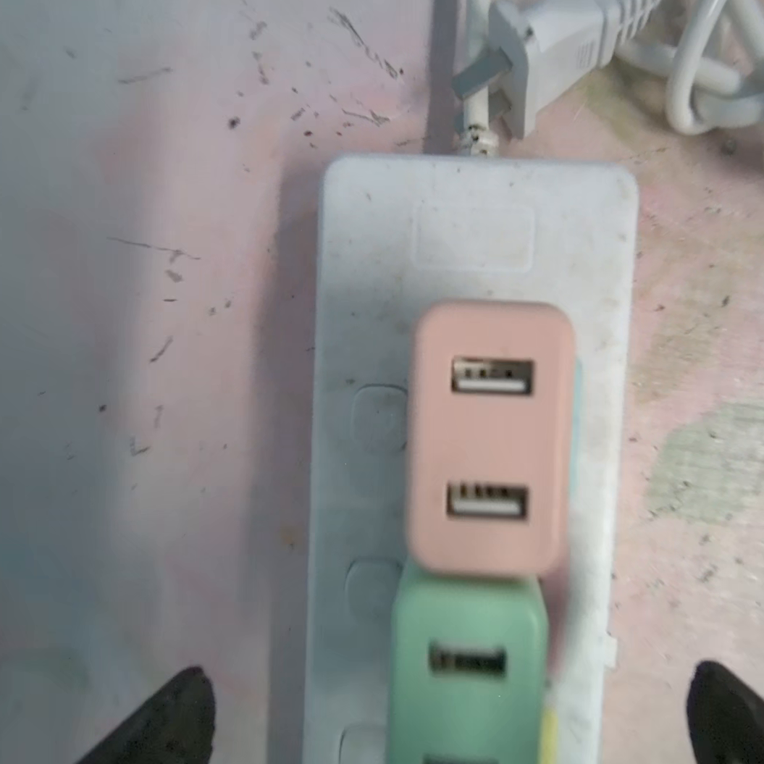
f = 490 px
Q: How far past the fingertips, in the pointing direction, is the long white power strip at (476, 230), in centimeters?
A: 5.8 centimeters
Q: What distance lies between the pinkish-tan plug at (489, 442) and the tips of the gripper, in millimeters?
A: 48 millimeters
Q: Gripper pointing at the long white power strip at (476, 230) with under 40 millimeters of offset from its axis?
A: No
